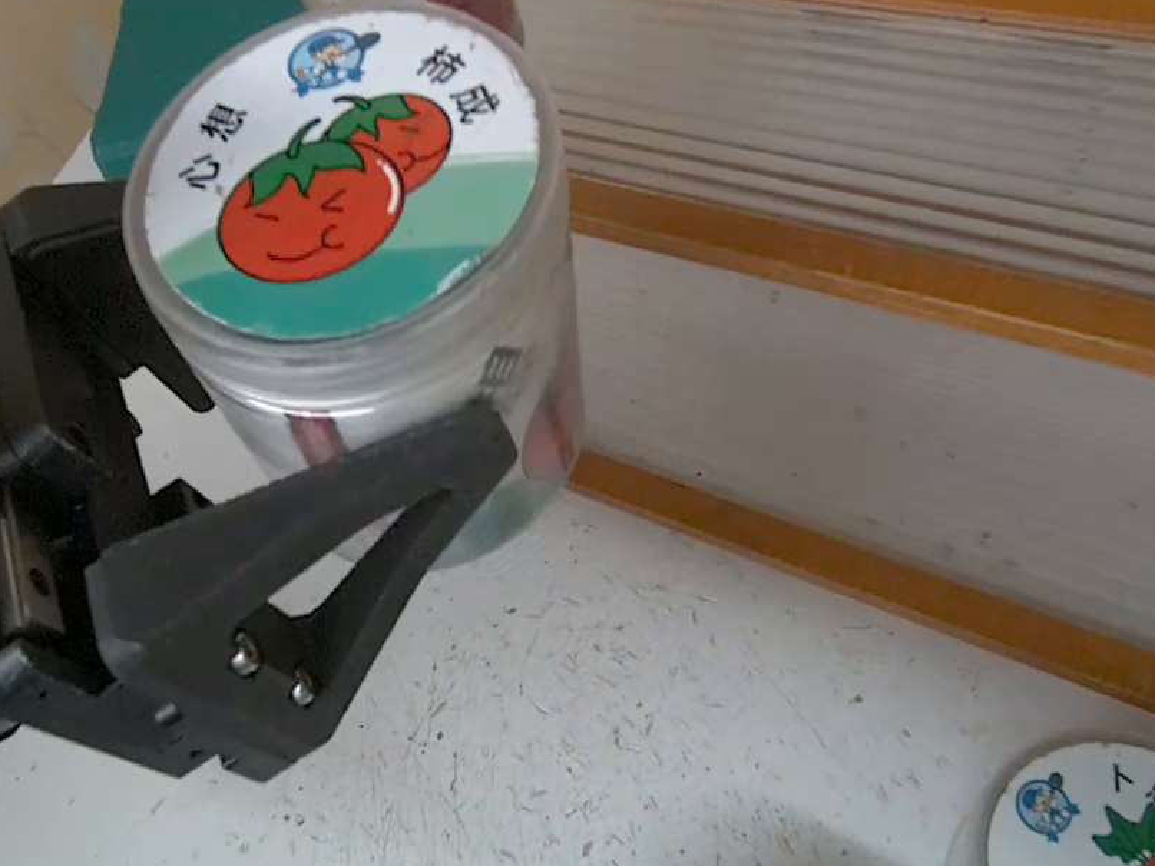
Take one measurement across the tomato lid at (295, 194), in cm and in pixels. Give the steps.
True size ≈ 7.7 cm
Opposite edges: (152, 261), (529, 86)
Size in the image = √((529 - 152)² + (261 - 86)²) = 416 px
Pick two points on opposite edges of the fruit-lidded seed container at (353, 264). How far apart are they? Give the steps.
True size ≈ 7.8 cm
Opposite edges: (150, 306), (572, 273)
Size in the image = √((572 - 150)² + (306 - 273)²) = 423 px
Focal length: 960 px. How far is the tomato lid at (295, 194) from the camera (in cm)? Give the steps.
Distance from the camera = focal length · true size / size in the image = 960 · 7.7 / 416 = 17.8 cm
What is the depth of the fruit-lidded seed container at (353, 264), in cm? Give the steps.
Distance from the camera = focal length · true size / size in the image = 960 · 7.8 / 423 = 17.7 cm
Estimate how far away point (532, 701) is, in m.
0.45
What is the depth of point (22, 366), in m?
0.19
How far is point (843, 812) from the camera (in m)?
0.40
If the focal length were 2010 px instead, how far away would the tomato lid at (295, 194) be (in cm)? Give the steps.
Distance from the camera = focal length · true size / size in the image = 2010 · 7.7 / 416 = 37.2 cm
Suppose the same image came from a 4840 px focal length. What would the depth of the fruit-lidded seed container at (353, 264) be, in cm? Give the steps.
Distance from the camera = focal length · true size / size in the image = 4840 · 7.8 / 423 = 89.2 cm
